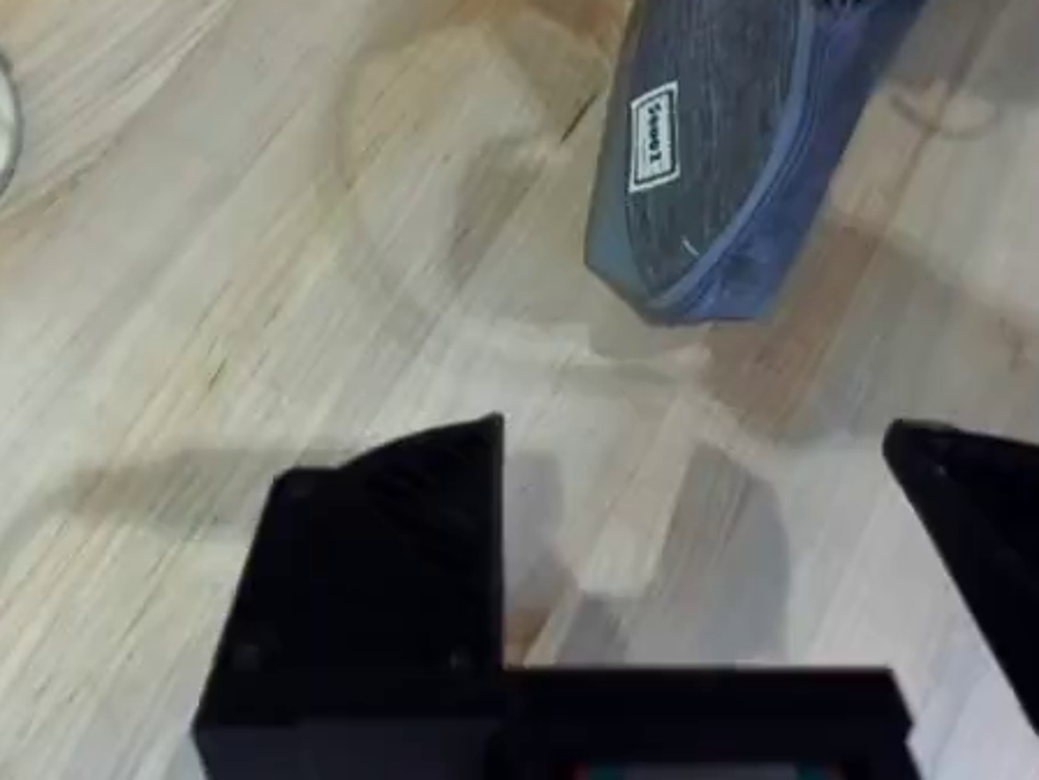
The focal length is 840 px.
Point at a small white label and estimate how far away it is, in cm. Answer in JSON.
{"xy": [656, 107], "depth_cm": 30.7}
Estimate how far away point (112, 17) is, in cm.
32.2
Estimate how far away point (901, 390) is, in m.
0.346
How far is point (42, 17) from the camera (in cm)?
31.7
